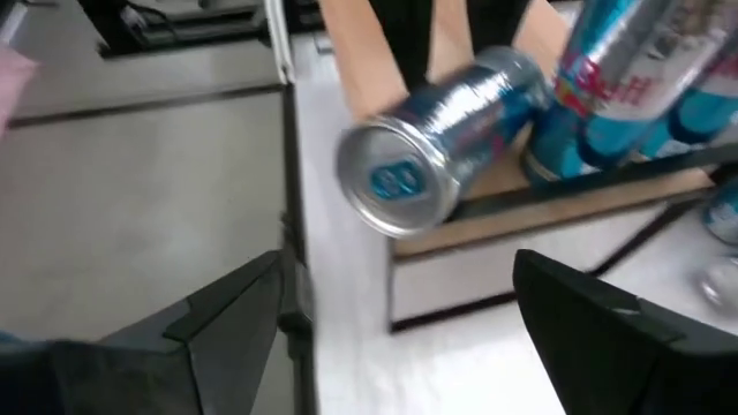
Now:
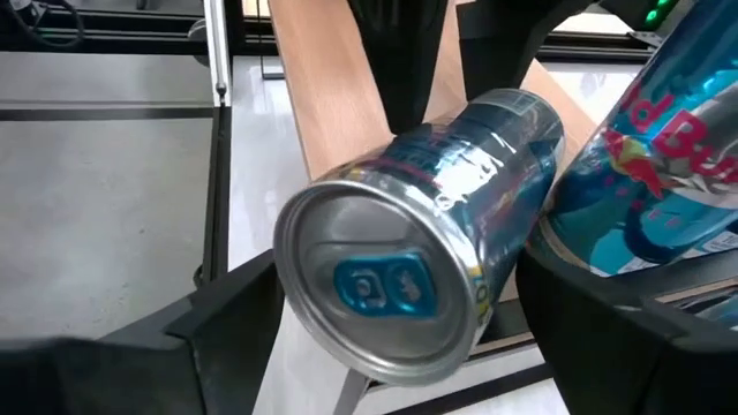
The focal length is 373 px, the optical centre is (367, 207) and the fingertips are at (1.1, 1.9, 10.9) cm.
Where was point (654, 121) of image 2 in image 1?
[574, 67]
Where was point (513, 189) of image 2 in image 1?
[481, 124]
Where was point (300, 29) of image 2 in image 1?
[341, 8]
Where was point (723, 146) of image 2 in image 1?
[616, 80]
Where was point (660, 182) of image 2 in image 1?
[585, 108]
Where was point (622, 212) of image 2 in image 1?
[571, 133]
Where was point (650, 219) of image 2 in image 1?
[590, 135]
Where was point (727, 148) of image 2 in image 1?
[619, 80]
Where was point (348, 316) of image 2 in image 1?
[379, 203]
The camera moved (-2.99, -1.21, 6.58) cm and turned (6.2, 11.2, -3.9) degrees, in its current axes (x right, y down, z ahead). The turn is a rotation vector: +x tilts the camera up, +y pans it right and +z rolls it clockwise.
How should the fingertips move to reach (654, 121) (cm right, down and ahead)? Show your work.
Match in image 1: (574, 67)
Lens distortion: small
With the camera's turn undone = (574, 67) rotated by (-6.2, -11.2, 3.9) degrees = (489, 131)
Parallax in x = 489 - 654 = -165 px
Pixels from centre = 489 - 367 = 122 px
Depth = (focal length × move right - pixels from centre × move ahead) / parallax = (373 × (-2.99) - 122 × 6.58) / (-165) = (-1115.27 - 802.76) / (-165) = -1918.03 / (-165) = 11.6 cm
Right of the camera = (x - centre x) × depth / focal length = (654 - 367) × 11.6 / 373 = 8.9 cm
Down from the camera = (y - centre y) × depth / focal length = (121 - 207) × 11.6 / 373 = -2.7 cm
Offset = (right, down, depth) - fingertips = (8.9, -2.7, 11.6) - (1.1, 1.9, 10.9) = (7.8, -4.6, 0.7) cm
Between the fingers? no
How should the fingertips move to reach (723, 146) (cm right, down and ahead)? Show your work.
Match in image 1: (616, 80)
Lens distortion: small
With the camera's turn undone = (616, 80) rotated by (-6.2, -11.2, 3.9) degrees = (522, 146)
Parallax in x = 522 - 723 = -201 px
Pixels from centre = 522 - 367 = 155 px
Depth = (focal length × move right - pixels from centre × move ahead) / parallax = (373 × (-2.99) - 155 × 6.58) / (-201) = (-1115.27 - 1019.9) / (-201) = -2135.17 / (-201) = 10.6 cm
Right of the camera = (x - centre x) × depth / focal length = (723 - 367) × 10.6 / 373 = 10.1 cm
Down from the camera = (y - centre y) × depth / focal length = (146 - 207) × 10.6 / 373 = -1.7 cm
Offset = (right, down, depth) - fingertips = (10.1, -1.7, 10.6) - (1.1, 1.9, 10.9) = (9.0, -3.6, -0.3) cm
Between the fingers? no
